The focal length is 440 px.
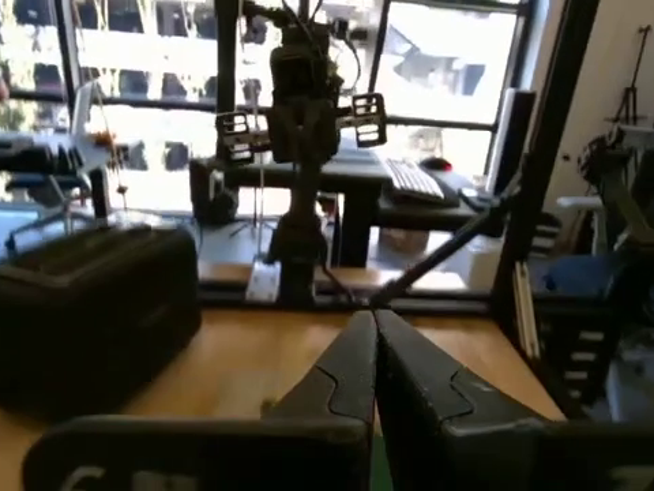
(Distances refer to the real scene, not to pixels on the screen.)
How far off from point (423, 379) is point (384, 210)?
3.642 ft

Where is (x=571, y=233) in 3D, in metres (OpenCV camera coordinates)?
(1.771, -0.083, 3.164)

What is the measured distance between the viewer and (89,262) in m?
0.479

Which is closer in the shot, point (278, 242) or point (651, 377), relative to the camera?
point (278, 242)

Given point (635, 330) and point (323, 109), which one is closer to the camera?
point (323, 109)

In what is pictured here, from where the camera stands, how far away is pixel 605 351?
2.661 ft

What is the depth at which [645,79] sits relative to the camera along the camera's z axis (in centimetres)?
310.6

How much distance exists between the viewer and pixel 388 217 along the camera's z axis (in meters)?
1.165

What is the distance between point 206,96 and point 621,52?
2.981 m

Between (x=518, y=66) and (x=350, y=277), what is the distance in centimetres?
350.3

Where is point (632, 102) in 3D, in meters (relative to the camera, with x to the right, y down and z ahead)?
(2.239, -1.042, 3.189)

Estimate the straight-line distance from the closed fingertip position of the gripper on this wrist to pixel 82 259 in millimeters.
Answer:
469

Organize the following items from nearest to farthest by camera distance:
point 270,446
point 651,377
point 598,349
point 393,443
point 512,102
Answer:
1. point 270,446
2. point 393,443
3. point 598,349
4. point 651,377
5. point 512,102

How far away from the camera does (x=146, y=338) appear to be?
1.744 feet

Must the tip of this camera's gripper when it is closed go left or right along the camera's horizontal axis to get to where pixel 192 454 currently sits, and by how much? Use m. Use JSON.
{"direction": "left", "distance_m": 0.022}

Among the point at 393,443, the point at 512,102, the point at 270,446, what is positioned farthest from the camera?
the point at 512,102

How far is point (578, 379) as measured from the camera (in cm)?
83.2

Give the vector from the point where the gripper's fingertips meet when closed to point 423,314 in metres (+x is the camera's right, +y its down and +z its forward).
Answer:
(0.160, 0.102, 0.672)

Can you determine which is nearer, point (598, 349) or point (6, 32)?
point (598, 349)

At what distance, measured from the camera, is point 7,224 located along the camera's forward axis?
3.136m

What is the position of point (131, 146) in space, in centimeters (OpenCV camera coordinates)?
(-145.1, -73.2, 327.0)

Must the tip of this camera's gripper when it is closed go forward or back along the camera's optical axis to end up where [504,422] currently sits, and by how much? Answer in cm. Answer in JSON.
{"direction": "back", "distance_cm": 5.3}

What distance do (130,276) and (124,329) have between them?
0.060m

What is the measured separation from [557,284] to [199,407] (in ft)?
5.676

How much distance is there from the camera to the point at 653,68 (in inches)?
121.18

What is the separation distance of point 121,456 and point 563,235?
3711 mm

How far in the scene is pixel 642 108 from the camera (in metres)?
3.148
